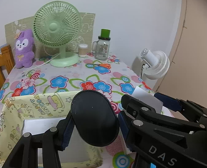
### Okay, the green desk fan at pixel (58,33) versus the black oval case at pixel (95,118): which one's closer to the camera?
It looks like the black oval case is nearer.

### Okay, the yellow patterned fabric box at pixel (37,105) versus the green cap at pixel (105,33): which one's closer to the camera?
It looks like the yellow patterned fabric box is nearer.

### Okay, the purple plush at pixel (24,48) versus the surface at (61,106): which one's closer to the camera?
It looks like the surface at (61,106) is nearer.

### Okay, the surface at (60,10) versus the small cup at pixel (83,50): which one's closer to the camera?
It looks like the surface at (60,10) is nearer.

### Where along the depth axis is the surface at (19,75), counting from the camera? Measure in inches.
Close to 13.5 in.

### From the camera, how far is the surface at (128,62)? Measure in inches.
It's roughly 34.3 in from the lens.

